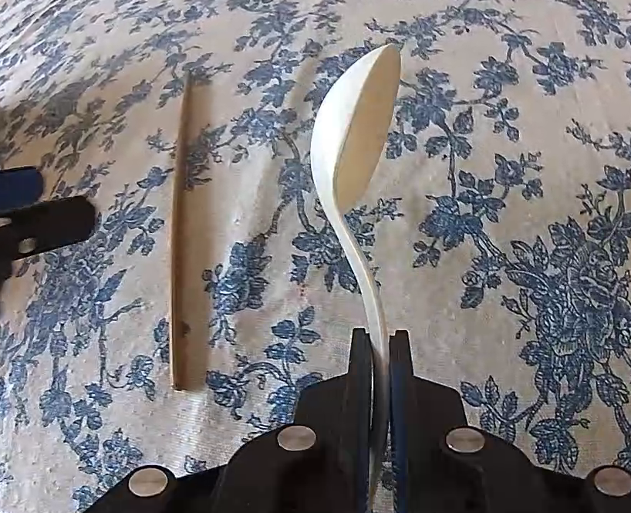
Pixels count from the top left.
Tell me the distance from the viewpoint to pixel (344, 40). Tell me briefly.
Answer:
Pixel (344, 40) has a depth from the camera of 0.279 m.
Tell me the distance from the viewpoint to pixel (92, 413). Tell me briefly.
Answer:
Pixel (92, 413) has a depth from the camera of 0.177 m.
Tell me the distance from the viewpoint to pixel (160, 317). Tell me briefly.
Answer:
Pixel (160, 317) has a depth from the camera of 0.196 m.
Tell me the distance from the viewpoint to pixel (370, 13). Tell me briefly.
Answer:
Pixel (370, 13) has a depth from the camera of 0.293 m.
